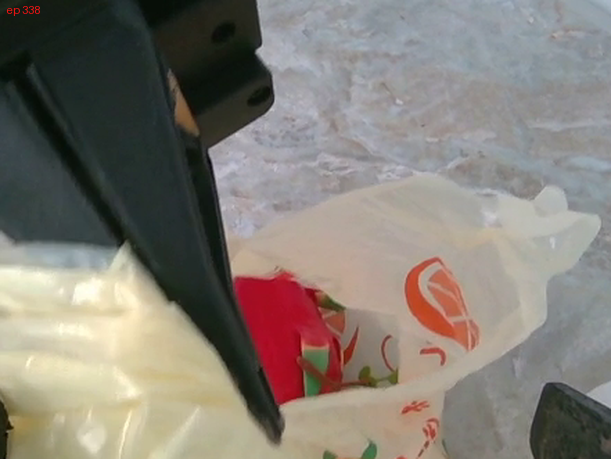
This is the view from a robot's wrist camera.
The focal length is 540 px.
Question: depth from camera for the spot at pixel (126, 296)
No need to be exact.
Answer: The spot at pixel (126, 296) sits about 87 mm away.

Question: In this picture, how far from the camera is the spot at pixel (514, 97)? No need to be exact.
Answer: The camera is 515 mm from the spot at pixel (514, 97).

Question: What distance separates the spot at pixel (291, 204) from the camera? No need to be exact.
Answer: Estimated at 478 mm.

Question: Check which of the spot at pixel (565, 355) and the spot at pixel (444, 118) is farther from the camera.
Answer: The spot at pixel (444, 118) is the more distant one.

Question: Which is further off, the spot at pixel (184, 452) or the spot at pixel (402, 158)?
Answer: The spot at pixel (402, 158) sits farther back.

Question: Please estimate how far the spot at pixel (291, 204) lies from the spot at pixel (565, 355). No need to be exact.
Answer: They're about 238 mm apart.

